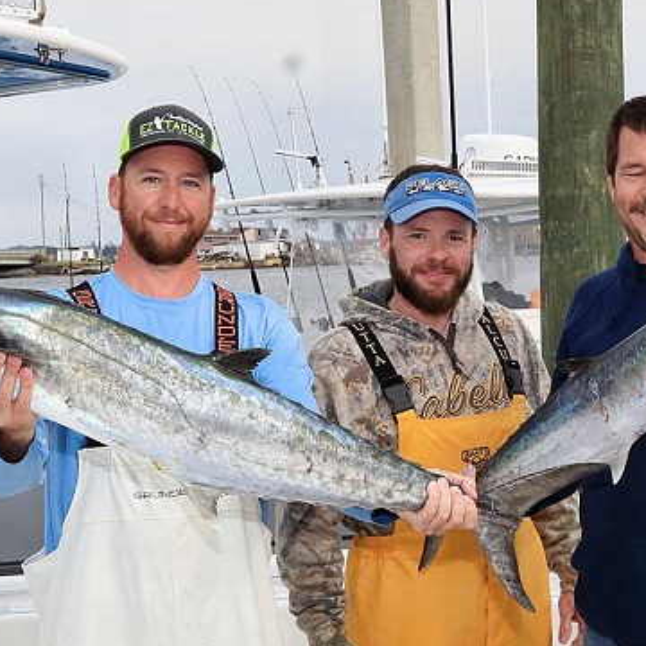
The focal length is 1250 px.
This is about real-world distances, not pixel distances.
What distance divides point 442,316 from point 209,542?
108cm

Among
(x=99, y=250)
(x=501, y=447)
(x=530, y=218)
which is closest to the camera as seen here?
(x=501, y=447)

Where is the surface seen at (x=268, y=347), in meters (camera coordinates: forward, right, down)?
(3.02, -0.13, 0.06)

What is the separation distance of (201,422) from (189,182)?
0.64 meters

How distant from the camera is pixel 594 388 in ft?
9.34

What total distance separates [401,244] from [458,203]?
0.67ft

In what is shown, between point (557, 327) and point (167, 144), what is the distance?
2.29m

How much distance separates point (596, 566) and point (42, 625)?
1.31 metres

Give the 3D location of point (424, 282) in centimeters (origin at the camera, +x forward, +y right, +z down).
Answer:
(358, 29, -12)

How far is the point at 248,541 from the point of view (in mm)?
2939

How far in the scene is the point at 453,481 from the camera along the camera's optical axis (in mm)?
3048

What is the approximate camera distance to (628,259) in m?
3.03

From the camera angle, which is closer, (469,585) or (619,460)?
(619,460)

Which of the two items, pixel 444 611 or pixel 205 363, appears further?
pixel 444 611

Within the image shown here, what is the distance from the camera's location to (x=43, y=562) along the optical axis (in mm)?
2923

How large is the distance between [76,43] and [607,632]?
216cm

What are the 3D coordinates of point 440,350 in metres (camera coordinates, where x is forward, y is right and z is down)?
(3.57, 0.34, 0.08)

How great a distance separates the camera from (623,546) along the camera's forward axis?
9.40 ft

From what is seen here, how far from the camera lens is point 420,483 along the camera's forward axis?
2.97 m

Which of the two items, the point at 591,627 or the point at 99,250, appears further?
the point at 99,250

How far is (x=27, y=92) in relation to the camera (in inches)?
162

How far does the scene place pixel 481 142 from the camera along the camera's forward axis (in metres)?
11.9

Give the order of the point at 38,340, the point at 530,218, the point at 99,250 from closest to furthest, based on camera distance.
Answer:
the point at 38,340, the point at 99,250, the point at 530,218
